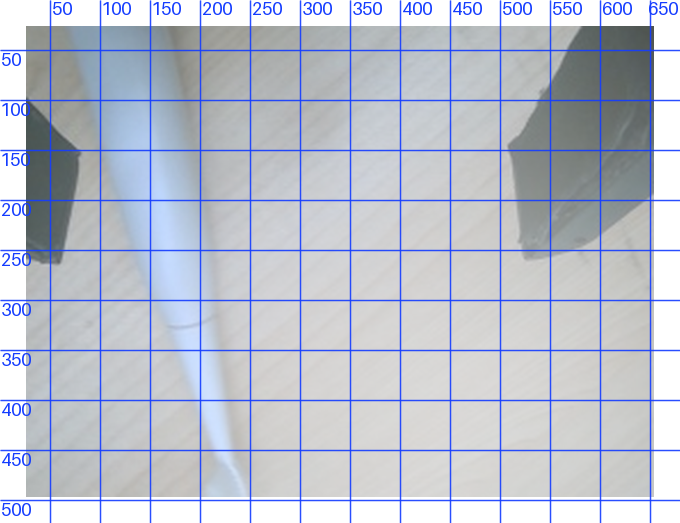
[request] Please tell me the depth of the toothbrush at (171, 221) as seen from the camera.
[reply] around 5.8 inches
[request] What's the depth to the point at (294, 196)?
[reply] around 6.8 inches
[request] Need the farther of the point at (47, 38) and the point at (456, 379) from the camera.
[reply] the point at (456, 379)
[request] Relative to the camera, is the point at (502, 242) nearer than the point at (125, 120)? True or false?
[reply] false
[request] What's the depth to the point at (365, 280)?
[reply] around 7.3 inches
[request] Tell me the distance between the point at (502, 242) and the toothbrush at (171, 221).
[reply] around 4.9 inches
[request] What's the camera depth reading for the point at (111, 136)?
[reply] around 5.5 inches
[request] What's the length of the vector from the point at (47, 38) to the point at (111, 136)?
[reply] around 1.4 inches
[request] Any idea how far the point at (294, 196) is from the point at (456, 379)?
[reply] around 4.1 inches
